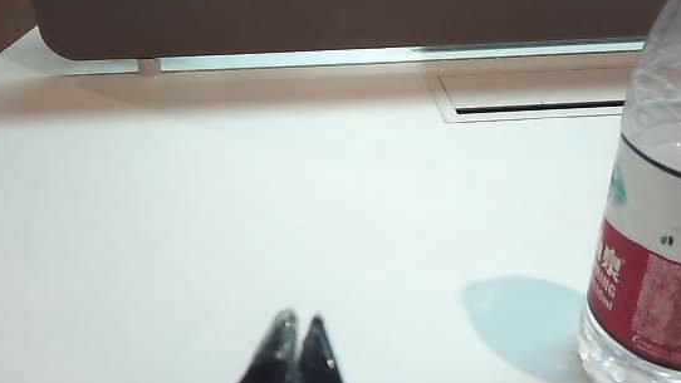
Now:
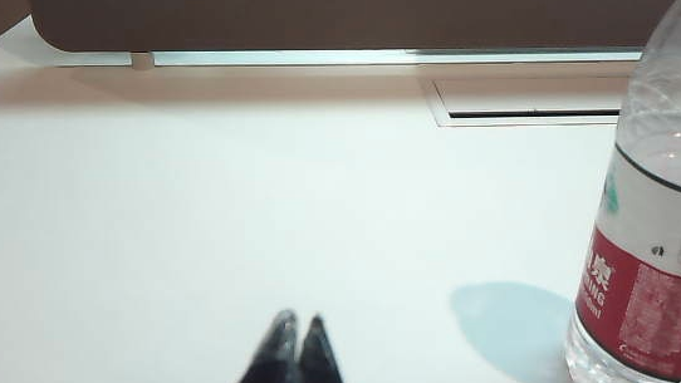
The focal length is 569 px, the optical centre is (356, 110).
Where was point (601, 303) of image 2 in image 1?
[612, 295]
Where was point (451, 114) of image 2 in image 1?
[458, 111]
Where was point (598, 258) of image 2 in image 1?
[608, 249]
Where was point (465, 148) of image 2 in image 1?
[472, 144]
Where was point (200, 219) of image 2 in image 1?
[209, 222]
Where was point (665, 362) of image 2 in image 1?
[678, 352]
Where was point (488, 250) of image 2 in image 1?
[498, 245]
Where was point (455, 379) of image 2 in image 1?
[468, 375]
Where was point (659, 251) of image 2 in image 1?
[668, 241]
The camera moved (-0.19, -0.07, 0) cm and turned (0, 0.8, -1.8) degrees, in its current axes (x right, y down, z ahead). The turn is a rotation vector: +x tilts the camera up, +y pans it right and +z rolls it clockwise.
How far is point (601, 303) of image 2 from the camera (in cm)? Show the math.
Match in image 1: (612, 295)
Lens distortion: small
Corrected for the turn = (612, 295) rotated by (0, -0.8, 1.8) degrees = (597, 302)
Shift in x = 597 − 601 = -4 px, too small to triangulate
Depth ≈ 25.1 cm
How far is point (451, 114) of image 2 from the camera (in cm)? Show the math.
Match in image 1: (458, 111)
Lens distortion: small
Corrected for the turn = (458, 111) rotated by (0, -0.8, 1.8) degrees = (450, 114)
Shift in x = 450 − 451 = -1 px, too small to triangulate
Depth ≈ 54.9 cm
